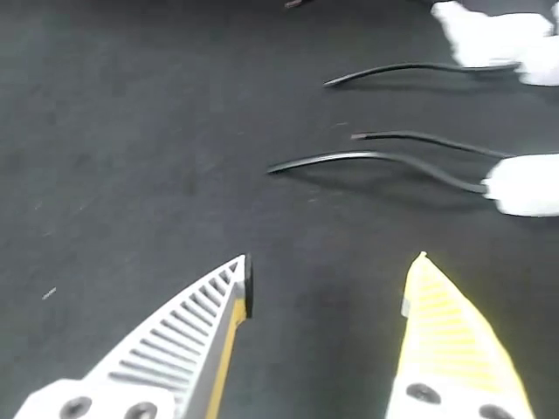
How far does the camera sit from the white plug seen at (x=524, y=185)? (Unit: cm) 21.2 cm
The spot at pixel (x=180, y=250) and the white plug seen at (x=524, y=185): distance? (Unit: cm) 18.5 cm
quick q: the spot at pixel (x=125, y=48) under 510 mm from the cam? Yes
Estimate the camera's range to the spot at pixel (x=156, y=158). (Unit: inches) 9.1 in
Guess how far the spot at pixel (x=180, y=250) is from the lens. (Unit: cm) 20.5 cm
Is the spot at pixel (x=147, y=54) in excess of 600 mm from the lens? No
